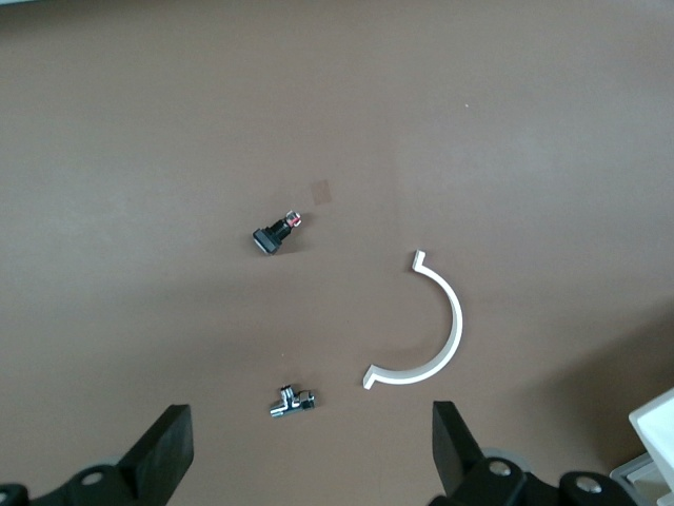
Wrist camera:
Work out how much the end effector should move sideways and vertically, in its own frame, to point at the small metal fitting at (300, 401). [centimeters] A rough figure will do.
4 centimeters to the left; 16 centimeters down

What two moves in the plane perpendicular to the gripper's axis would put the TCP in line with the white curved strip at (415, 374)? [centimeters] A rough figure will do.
11 centimeters to the right; 12 centimeters down

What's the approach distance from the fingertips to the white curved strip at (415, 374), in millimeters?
362 millimeters

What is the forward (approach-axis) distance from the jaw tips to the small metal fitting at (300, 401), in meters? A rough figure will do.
0.36 meters

